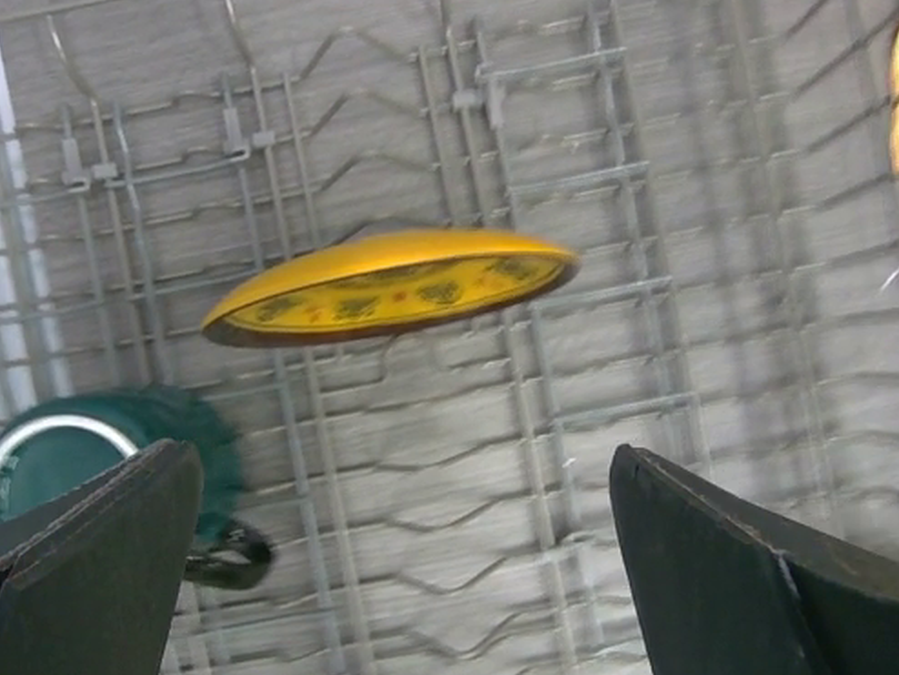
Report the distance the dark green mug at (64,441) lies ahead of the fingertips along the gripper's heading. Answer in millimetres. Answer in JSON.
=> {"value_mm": 74}
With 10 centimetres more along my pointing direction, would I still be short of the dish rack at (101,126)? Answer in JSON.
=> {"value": true}
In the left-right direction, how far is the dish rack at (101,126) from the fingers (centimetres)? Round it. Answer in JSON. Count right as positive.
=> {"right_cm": -16}
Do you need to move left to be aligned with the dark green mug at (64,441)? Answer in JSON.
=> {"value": true}
